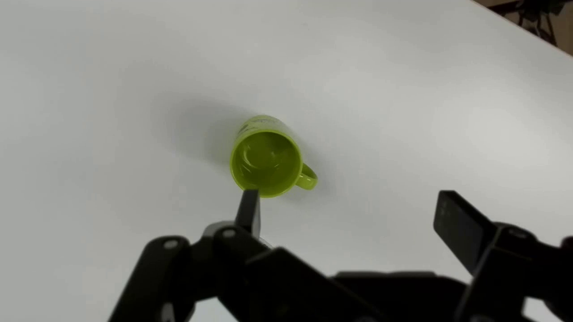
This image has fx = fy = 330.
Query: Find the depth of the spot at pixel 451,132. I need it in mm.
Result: 493 millimeters or so.
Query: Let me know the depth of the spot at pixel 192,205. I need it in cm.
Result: 49.0 centimeters.
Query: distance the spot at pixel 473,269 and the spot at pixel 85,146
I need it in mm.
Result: ~475 millimeters
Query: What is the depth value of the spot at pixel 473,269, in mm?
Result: About 131 millimeters from the camera.
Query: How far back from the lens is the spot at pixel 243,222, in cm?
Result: I'd estimate 12.7 centimeters.
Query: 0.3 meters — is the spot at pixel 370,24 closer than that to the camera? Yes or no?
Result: no
